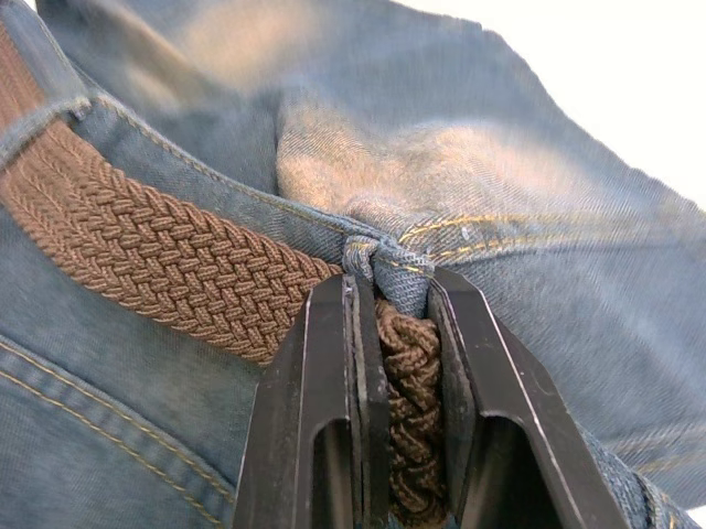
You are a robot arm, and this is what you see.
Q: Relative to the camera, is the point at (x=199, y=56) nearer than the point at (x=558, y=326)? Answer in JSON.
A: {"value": false}
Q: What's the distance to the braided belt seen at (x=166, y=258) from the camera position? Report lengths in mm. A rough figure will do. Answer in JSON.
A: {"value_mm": 97}
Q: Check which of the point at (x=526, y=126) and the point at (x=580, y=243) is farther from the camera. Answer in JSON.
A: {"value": "point at (x=526, y=126)"}
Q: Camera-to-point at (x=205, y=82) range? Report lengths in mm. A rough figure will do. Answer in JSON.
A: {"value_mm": 169}
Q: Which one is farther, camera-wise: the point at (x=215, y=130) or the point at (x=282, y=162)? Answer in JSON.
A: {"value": "point at (x=215, y=130)"}
